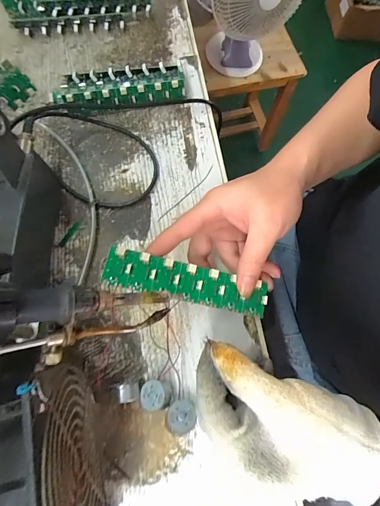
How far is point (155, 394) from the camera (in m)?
0.254
